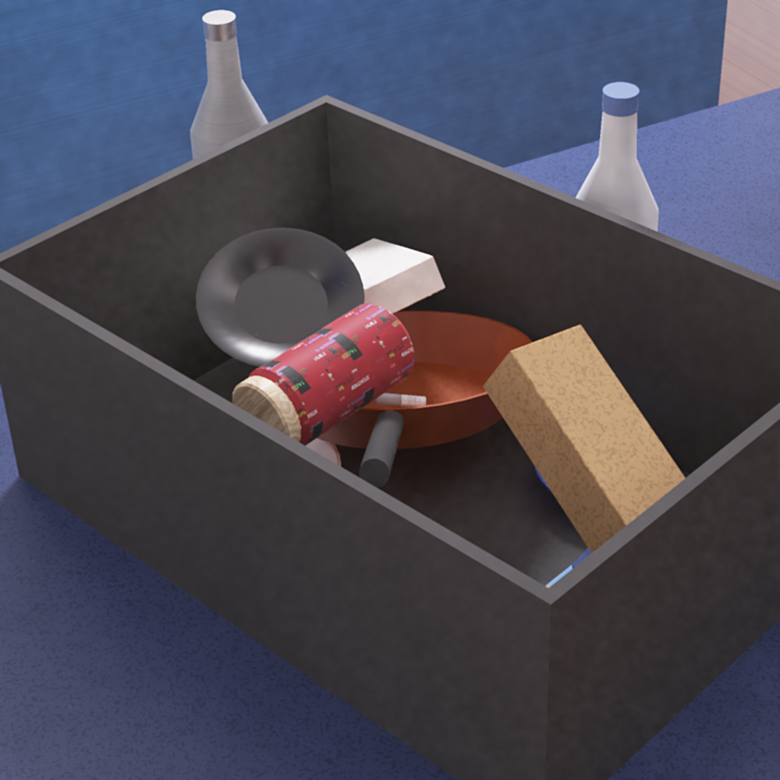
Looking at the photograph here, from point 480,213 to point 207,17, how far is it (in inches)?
12.31

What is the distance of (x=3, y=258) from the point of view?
1.402 m

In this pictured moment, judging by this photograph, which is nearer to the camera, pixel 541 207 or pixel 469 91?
pixel 541 207

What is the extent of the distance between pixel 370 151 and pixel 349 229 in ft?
0.338

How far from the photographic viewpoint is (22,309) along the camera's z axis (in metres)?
1.372

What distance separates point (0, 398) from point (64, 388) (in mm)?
259

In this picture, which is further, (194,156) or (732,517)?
(194,156)

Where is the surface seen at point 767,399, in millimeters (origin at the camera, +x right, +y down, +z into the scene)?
(305, 8, 1388)

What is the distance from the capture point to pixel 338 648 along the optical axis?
1.262m

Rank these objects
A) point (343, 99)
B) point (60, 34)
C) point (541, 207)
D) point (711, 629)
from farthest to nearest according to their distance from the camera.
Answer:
point (343, 99) > point (60, 34) > point (541, 207) > point (711, 629)

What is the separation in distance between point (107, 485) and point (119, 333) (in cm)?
17.8

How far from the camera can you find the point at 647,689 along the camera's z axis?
1.212 meters

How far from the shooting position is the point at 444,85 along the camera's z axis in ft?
6.915

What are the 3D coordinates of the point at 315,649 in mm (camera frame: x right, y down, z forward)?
(-56, 194, 1287)

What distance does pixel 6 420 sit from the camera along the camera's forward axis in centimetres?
159.2

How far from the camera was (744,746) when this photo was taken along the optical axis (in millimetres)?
1243

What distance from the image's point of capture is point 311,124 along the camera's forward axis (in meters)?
1.609
